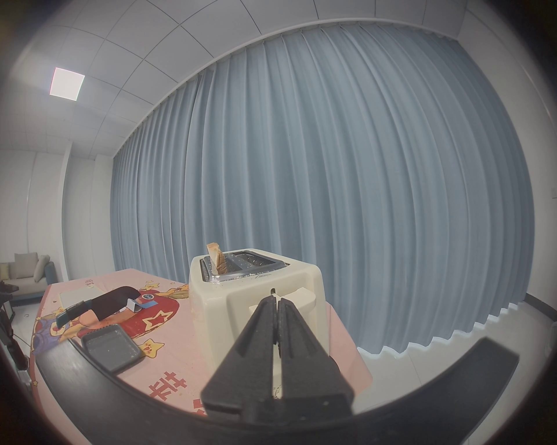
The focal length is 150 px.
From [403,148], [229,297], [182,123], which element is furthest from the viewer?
[182,123]

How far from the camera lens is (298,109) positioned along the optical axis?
2.807ft

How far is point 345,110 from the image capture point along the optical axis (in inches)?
31.37

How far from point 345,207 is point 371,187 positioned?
0.661 ft

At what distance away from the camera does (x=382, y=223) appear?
753 mm

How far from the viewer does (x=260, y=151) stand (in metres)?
1.010

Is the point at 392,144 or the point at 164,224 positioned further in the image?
the point at 164,224

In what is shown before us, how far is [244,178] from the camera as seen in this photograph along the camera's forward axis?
1.003 metres

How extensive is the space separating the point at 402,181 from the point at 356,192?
0.955 feet

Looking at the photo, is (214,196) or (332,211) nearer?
(332,211)

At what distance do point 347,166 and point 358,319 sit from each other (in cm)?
97.1

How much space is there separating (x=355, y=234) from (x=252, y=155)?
0.847 metres

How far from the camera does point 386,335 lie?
72.1 cm

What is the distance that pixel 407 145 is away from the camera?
0.672 metres

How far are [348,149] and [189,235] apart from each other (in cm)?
134.9

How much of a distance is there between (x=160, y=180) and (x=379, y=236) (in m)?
2.023

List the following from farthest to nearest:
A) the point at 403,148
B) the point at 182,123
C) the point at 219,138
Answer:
the point at 182,123, the point at 219,138, the point at 403,148

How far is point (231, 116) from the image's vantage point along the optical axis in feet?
3.512

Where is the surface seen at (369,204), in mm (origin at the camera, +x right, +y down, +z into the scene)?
(528, -102, 784)

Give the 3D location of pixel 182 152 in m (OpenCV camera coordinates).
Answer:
(-0.920, -0.673, 1.220)

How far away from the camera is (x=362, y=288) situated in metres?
0.807

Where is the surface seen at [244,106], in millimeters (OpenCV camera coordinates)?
(-260, -918, 992)

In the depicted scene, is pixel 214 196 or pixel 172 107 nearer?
pixel 214 196
